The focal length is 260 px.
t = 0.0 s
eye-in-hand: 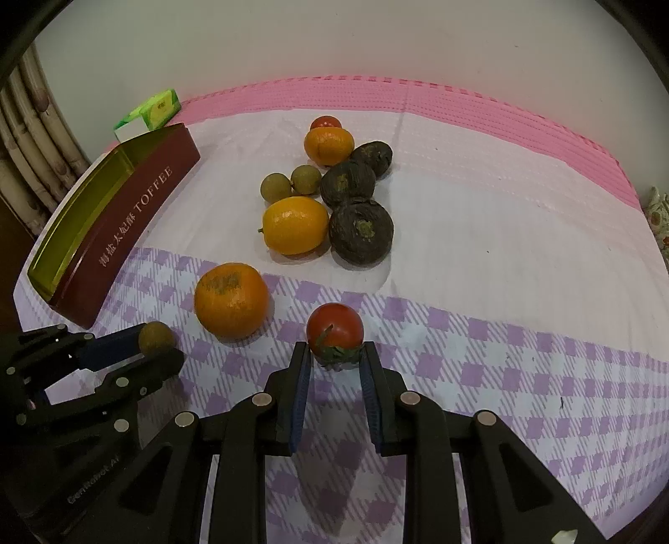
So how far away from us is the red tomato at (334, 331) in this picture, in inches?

The red tomato at (334, 331) sits 4.4 inches from the camera.

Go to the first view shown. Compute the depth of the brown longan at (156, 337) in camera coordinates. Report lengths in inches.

The camera's distance to the brown longan at (156, 337) comes out to 4.8 inches.

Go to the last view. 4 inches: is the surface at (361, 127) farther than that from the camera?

Yes

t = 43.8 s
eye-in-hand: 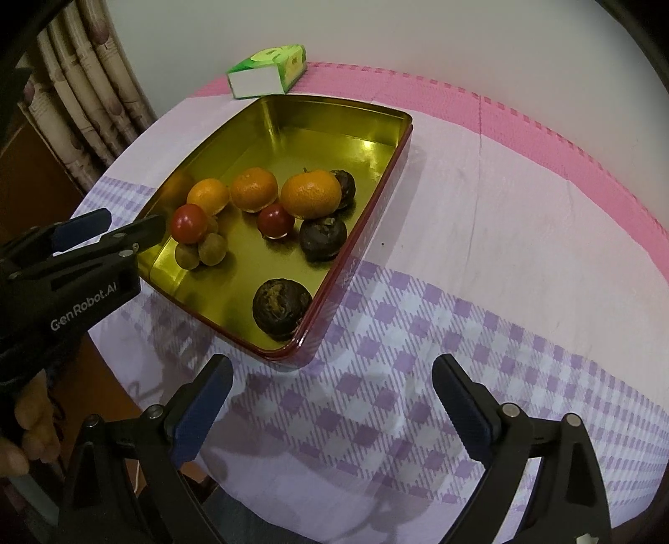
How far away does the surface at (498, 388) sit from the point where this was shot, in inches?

The scene depth at the surface at (498, 388) is 5.6 inches.

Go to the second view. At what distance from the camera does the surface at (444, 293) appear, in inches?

Along the camera's viewing axis, the surface at (444, 293) is 6.9 inches out.

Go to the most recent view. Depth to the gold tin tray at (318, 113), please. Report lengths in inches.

The distance from the camera to the gold tin tray at (318, 113) is 9.3 inches.

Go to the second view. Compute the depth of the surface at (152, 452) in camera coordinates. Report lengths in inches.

The camera sees the surface at (152, 452) at a depth of 1.9 inches.

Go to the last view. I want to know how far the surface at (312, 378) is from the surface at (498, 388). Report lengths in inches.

The surface at (498, 388) lies at a distance from the surface at (312, 378) of about 5.1 inches.

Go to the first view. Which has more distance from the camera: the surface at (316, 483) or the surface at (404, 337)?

Comparing how far the surface at (404, 337) and the surface at (316, 483) are from the camera, the farther is the surface at (404, 337).

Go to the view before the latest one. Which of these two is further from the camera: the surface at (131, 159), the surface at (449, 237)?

Between the surface at (131, 159) and the surface at (449, 237), the one lying at greater depth is the surface at (131, 159).

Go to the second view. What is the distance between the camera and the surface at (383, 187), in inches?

Relative to the camera, the surface at (383, 187) sits at a depth of 6.3 inches.

